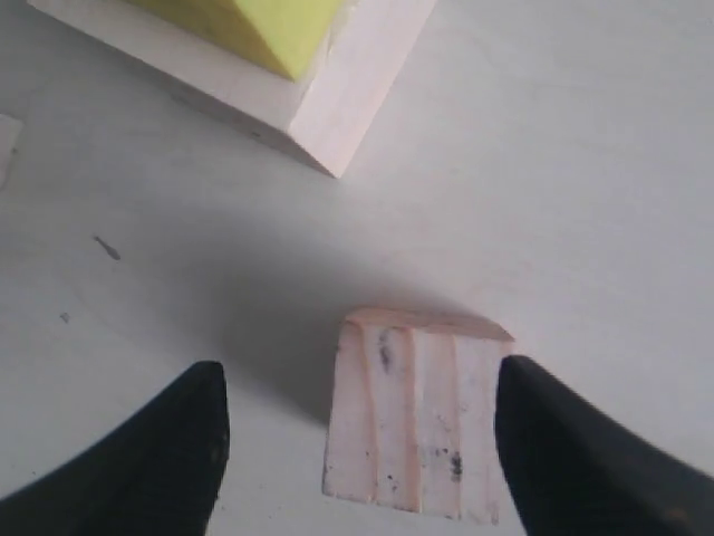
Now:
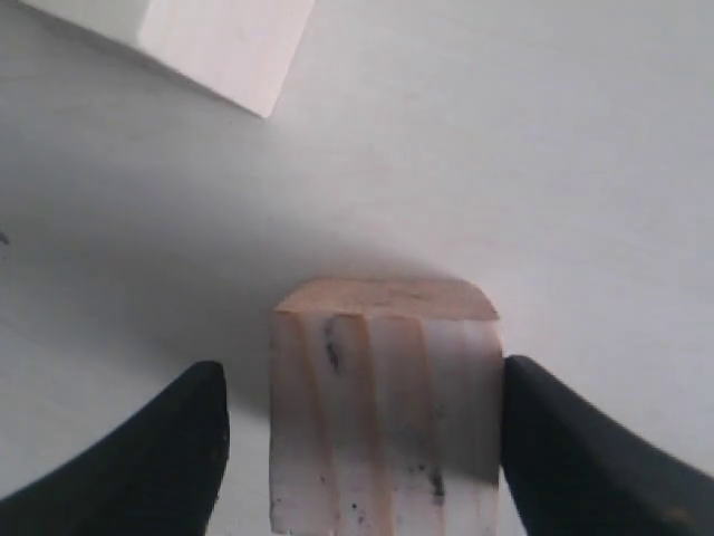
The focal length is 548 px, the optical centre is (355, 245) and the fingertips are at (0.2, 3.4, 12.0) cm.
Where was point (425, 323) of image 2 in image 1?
[457, 338]
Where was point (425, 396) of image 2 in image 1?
[453, 394]
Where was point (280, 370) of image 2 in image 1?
[342, 366]
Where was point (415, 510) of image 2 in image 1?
[438, 484]
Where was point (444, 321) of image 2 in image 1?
[472, 338]
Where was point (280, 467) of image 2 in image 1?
[334, 441]
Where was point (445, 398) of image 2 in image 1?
[469, 396]
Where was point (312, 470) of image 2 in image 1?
[360, 446]
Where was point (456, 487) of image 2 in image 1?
[472, 468]
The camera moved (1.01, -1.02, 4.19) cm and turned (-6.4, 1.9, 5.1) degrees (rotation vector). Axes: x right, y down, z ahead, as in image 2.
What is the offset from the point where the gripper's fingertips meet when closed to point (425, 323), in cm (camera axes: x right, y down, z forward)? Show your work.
Match in image 1: (457, 338)
Lens distortion: small
Without the rotation = (457, 338) rotated by (6.4, -1.9, -5.1) degrees = (442, 267)
Disparity in y = 267 - 323 = -56 px
Pixels from centre = 267 - 245 = 22 px
Depth = (focal length * move down - pixels from centre * move ahead) / disparity = (548 * (-1.02) - 22 * 4.19) / (-56) = (-558.96 - 92.18) / (-56) = -651.14 / (-56) = 11.6 cm
Right of the camera = (x - centre x) * depth / focal length = (425 - 355) * 11.6 / 548 = 1.5 cm
Down from the camera = (y - centre y) * depth / focal length = (323 - 245) * 11.6 / 548 = 1.7 cm
Offset = (right, down, depth) - fingertips = (1.5, 1.7, 11.6) - (0.2, 3.4, 12.0) = (1.3, -1.7, -0.4) cm
Between the fingers? no
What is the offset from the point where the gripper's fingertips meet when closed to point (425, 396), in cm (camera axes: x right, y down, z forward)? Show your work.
Match in image 1: (453, 394)
Lens distortion: small
Without the rotation = (453, 394) rotated by (6.4, -1.9, -5.1) degrees = (442, 321)
Disparity in y = 321 - 396 = -75 px
Pixels from centre = 321 - 245 = 76 px
Depth = (focal length * move down - pixels from centre * move ahead) / disparity = (548 * (-1.02) - 76 * 4.19) / (-75) = (-558.96 - 318.44) / (-75) = -877.4 / (-75) = 11.7 cm
Right of the camera = (x - centre x) * depth / focal length = (425 - 355) * 11.7 / 548 = 1.5 cm
Down from the camera = (y - centre y) * depth / focal length = (396 - 245) * 11.7 / 548 = 3.2 cm
Offset = (right, down, depth) - fingertips = (1.5, 3.2, 11.7) - (0.2, 3.4, 12.0) = (1.3, -0.2, -0.3) cm
Between the fingers? yes
